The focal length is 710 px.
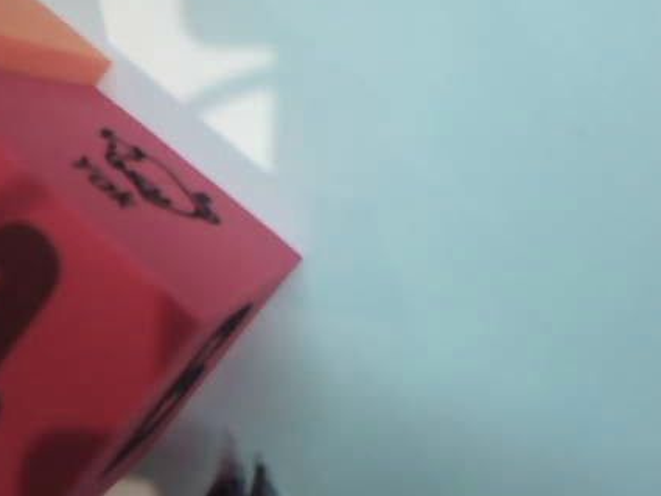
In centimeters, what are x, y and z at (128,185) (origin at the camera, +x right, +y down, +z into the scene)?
(-2.9, -0.9, 9.9)

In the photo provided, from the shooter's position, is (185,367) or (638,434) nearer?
(185,367)

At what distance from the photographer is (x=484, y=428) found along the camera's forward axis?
0.13 m

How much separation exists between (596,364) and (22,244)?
0.09 metres

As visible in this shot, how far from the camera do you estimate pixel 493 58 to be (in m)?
0.12

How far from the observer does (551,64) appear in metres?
0.12

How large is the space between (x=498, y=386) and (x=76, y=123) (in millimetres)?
82

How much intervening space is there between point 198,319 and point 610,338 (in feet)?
0.24

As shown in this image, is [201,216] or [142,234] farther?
[201,216]

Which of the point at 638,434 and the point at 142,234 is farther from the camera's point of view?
the point at 638,434

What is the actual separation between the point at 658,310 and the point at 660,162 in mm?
24

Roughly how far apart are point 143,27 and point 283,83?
29 millimetres

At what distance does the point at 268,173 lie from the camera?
127mm

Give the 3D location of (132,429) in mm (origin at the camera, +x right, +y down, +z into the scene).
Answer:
(-26, 23, 93)

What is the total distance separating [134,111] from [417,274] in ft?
0.20

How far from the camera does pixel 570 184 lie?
11.8 cm

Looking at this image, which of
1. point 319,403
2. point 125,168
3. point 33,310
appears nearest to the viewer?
point 33,310

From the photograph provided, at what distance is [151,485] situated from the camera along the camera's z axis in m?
0.14

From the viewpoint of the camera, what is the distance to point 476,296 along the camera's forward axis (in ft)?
0.41

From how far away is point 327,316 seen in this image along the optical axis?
12.9cm

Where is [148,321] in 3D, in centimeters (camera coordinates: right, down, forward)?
(-2.1, 0.8, 8.1)

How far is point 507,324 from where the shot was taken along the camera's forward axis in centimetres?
12.3

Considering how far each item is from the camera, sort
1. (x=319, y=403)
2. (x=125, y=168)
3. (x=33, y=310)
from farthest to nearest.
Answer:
(x=319, y=403), (x=125, y=168), (x=33, y=310)
